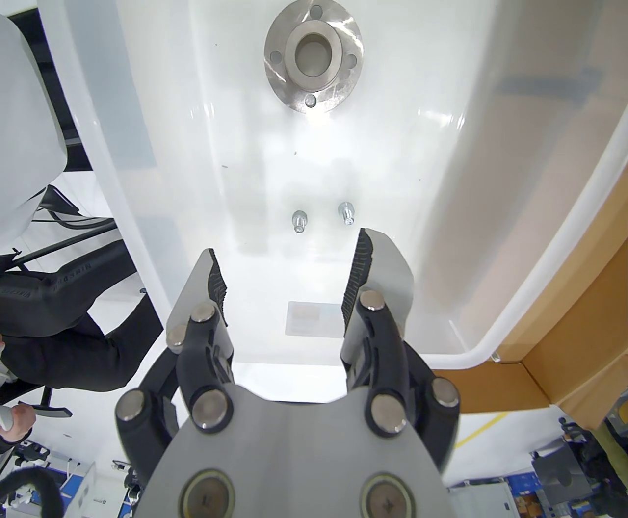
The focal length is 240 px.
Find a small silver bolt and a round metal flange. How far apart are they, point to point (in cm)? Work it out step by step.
Small silver bolt: at (345, 209), depth ≈ 18.4 cm
Round metal flange: at (312, 62), depth ≈ 12.2 cm
Offset across the image ≈ 7.5 cm
Depth offset = 18.4 - 12.2 = 6.2 cm
Distance = sqrt(offset across the image^2 + depth offset^2) = sqrt(7.5^2 + 6.2^2) = 9.7 cm
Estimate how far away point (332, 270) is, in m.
0.230
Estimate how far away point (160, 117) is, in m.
0.158
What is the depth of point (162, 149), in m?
0.169
